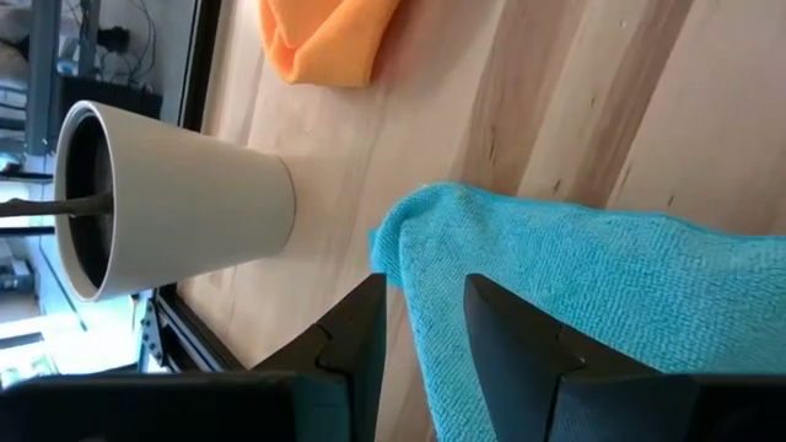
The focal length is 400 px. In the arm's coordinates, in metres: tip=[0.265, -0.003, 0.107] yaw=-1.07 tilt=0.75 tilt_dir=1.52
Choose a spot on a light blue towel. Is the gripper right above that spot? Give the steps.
Light blue towel: at (665, 286)
Going straight down, the gripper lands at: (539, 269)
Error right in the picture: about 0.047 m
Error up in the picture: about -0.002 m
Picture right, in the arm's axes = (cos(yaw), sin(yaw)) = (cos(-1.07), sin(-1.07)) = (0.480, -0.877)
Picture up, in the arm's axes = (-sin(yaw), cos(yaw)) = (0.877, 0.480)
Move = error right * picture right + error up * picture up = 0.047 * (0.480, -0.877) + (-0.002) * (0.877, 0.480) = (0.021, -0.042) m
New position = tip + move = (0.265, -0.003) + (0.021, -0.042) = (0.286, -0.045) m
Distance to move = sqrt(0.021^2 + (-0.042)^2) = 0.047 m
Lined up (within 0.02 m)? 0.047 >= 0.02, so no
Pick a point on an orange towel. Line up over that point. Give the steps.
Orange towel: at (321, 32)
Going straight down, the gripper lands at: (539, 269)
Error right in the picture: about -0.131 m
Error up in the picture: about 0.144 m
Picture right, in the arm's axes = (cos(yaw), sin(yaw)) = (cos(-1.07), sin(-1.07)) = (0.480, -0.877)
Picture up, in the arm's axes = (-sin(yaw), cos(yaw)) = (0.877, 0.480)
Move = error right * picture right + error up * picture up = -0.131 * (0.480, -0.877) + 0.144 * (0.877, 0.480) = (0.063, 0.184) m
New position = tip + move = (0.265, -0.003) + (0.063, 0.184) = (0.328, 0.181) m
Distance to move = sqrt(0.063^2 + 0.184^2) = 0.194 m
Lined up already (within 0.02 m)? 0.194 >= 0.02, so no
